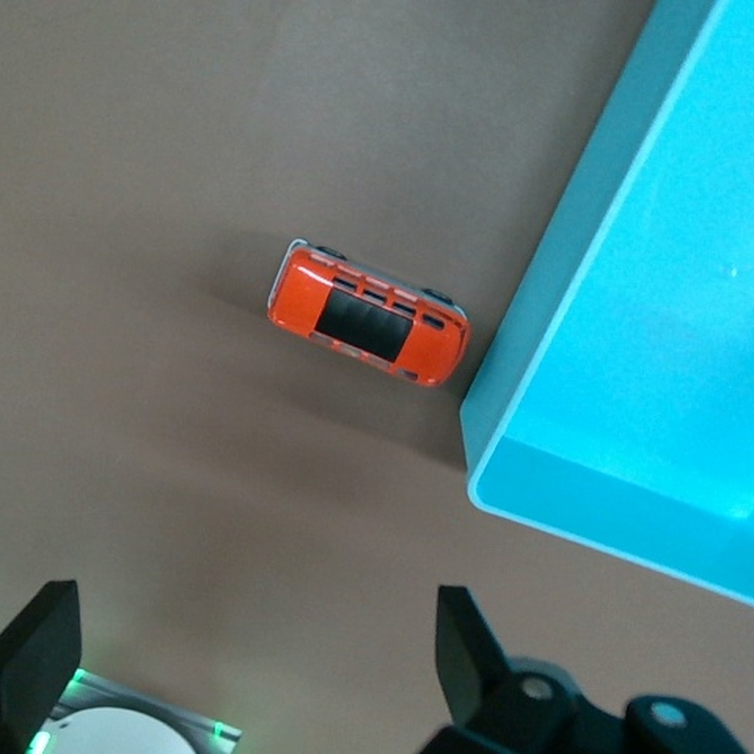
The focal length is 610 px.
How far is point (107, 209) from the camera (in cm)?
38.4
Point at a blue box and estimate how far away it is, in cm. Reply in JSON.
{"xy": [633, 407], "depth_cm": 39.5}
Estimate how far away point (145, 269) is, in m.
0.394
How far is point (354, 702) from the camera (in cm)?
49.7
